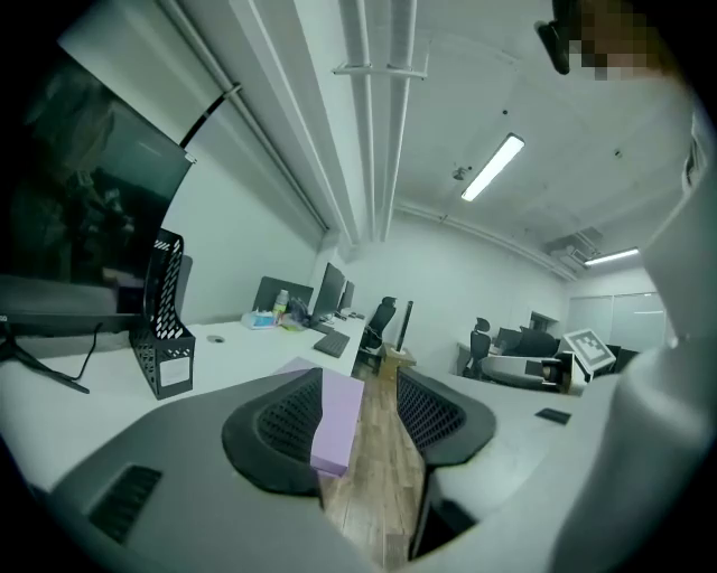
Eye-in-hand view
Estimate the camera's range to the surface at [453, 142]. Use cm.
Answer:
164 cm
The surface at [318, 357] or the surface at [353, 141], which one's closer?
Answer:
the surface at [318, 357]
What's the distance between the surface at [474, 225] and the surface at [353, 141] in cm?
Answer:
274 cm
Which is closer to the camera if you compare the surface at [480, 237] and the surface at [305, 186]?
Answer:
the surface at [305, 186]
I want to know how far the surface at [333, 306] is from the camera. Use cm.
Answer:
128 cm
